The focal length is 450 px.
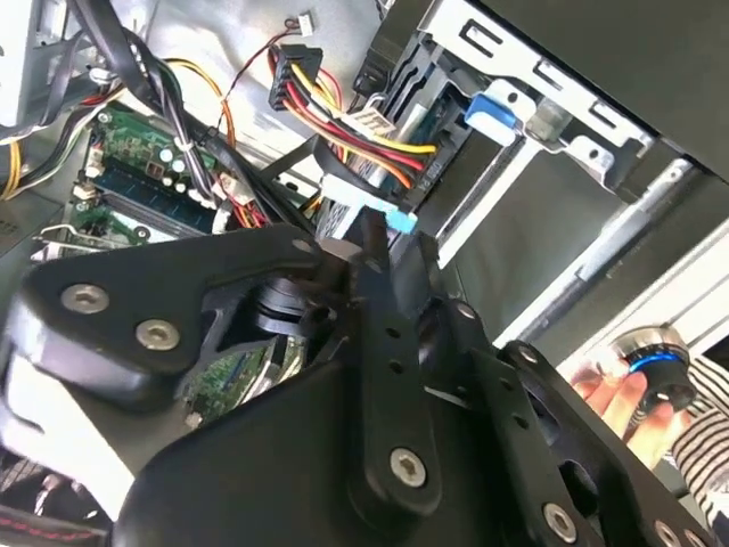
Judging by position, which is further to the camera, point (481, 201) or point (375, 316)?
point (481, 201)

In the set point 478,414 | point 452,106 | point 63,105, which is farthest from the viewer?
point 63,105

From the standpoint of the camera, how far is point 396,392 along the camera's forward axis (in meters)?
0.08

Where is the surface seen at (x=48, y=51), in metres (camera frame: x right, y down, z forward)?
(-0.144, -0.101, 0.205)

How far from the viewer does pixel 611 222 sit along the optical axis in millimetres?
165

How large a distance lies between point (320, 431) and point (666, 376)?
16.18 inches

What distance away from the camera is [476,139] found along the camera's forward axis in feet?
0.51

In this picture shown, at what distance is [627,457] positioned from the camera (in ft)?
0.30

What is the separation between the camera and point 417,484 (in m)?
0.06

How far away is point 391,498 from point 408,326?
0.04m

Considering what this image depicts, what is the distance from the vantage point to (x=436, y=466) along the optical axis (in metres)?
0.07

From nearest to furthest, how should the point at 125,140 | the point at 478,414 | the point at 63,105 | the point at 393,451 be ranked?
1. the point at 393,451
2. the point at 478,414
3. the point at 63,105
4. the point at 125,140

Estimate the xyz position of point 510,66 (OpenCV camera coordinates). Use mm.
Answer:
(42, -58, 128)

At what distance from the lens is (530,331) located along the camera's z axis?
182 mm

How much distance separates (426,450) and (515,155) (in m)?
0.12

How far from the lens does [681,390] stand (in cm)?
37.9

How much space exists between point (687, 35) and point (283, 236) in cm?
11.9

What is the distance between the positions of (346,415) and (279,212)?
0.639 ft

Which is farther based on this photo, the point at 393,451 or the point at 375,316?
the point at 375,316

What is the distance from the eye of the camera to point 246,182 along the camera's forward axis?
0.25 metres

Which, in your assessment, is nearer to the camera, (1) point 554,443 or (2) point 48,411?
(2) point 48,411

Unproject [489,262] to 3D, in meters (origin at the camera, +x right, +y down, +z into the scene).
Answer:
(0.076, -0.005, 0.269)

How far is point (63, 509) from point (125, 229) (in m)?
0.20
